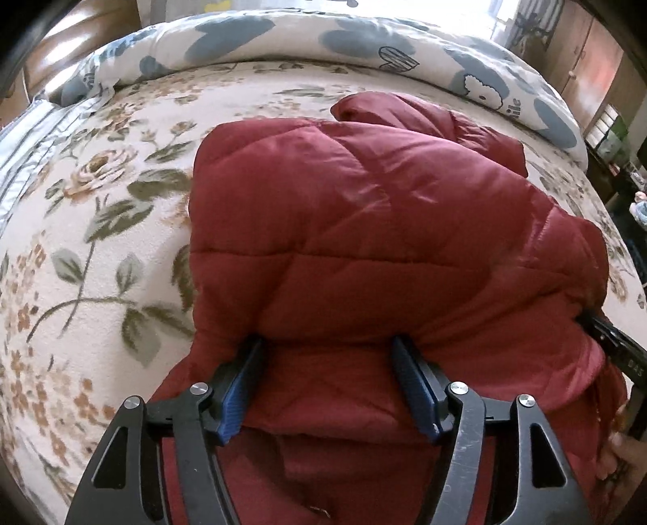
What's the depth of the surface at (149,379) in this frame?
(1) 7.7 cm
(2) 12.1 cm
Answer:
2
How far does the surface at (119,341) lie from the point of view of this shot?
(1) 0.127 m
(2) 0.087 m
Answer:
1
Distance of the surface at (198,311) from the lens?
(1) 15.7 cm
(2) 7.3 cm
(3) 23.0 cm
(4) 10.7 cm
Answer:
4
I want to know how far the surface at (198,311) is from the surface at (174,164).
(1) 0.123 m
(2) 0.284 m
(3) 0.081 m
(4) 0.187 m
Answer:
4
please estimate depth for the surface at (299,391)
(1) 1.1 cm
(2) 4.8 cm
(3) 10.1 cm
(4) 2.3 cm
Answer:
3
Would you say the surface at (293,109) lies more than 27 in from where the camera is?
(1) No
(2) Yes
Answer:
1
